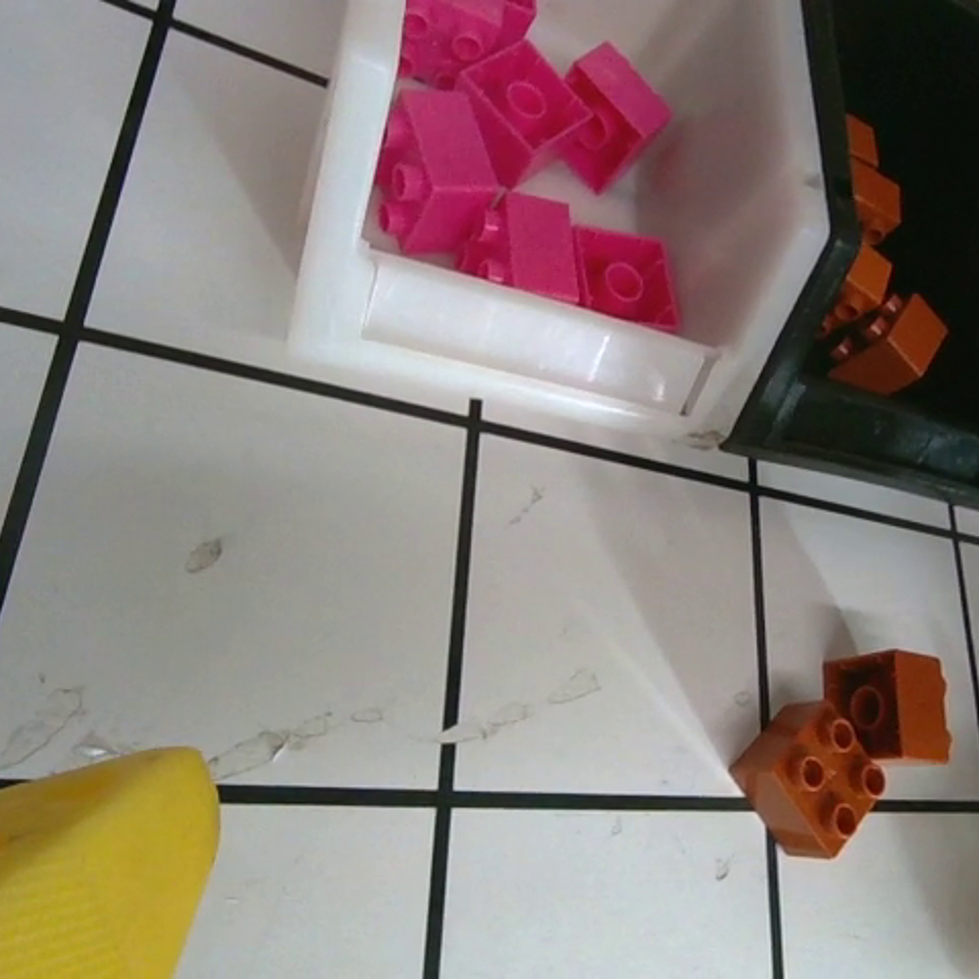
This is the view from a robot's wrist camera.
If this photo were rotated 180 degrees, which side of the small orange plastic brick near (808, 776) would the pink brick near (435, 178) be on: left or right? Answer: right
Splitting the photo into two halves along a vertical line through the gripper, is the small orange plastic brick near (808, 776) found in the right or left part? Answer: right
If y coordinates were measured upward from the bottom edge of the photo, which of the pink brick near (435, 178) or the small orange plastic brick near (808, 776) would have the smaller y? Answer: the small orange plastic brick
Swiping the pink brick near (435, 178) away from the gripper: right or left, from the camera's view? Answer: left
